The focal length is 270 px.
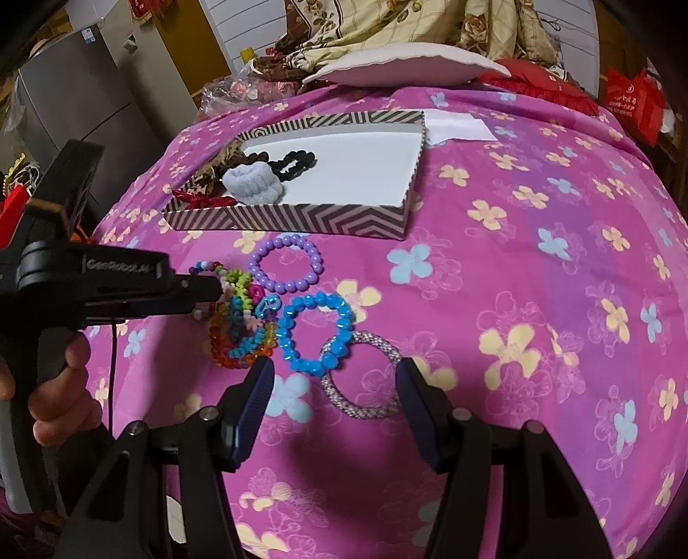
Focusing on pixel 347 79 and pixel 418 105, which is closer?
pixel 418 105

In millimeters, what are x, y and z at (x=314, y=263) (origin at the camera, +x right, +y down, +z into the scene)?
(-14, -25, 214)

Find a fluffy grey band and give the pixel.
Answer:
(254, 183)

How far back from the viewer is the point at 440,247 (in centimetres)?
20.0

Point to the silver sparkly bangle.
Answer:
[366, 379]

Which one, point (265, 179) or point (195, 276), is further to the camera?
point (265, 179)

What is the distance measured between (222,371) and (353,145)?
12.81 inches

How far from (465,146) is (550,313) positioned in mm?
249

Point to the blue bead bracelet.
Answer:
(316, 333)

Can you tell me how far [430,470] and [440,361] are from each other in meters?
0.069

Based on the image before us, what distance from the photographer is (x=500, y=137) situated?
0.278 m

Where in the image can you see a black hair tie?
[293,164]

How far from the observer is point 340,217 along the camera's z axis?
0.211 m

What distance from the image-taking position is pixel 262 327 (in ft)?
0.633

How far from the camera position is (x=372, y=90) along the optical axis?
0.478 m

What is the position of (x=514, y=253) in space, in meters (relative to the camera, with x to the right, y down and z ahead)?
(0.151, -0.034, 0.177)

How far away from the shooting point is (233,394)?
0.087 metres

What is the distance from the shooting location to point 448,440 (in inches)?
2.55

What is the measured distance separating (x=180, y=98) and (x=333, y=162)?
5.303ft

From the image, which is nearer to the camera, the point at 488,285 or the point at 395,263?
the point at 488,285

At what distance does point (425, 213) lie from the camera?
8.69 inches

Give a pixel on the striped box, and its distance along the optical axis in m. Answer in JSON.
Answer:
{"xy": [293, 222], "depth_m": 0.237}
